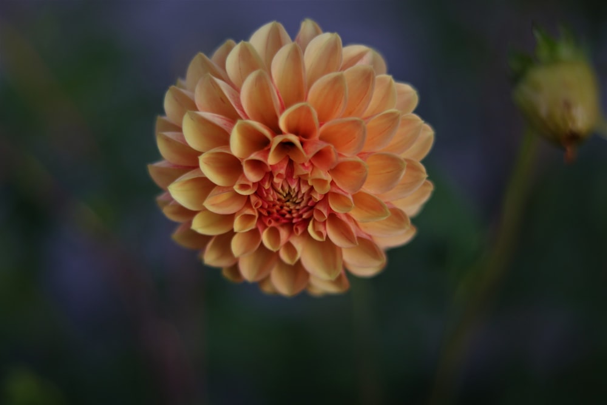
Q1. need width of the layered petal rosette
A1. 10.3 cm

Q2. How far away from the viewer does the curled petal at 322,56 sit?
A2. 30.8 cm

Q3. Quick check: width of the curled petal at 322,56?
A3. 1.4 cm

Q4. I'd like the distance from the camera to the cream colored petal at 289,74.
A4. 30.5 cm

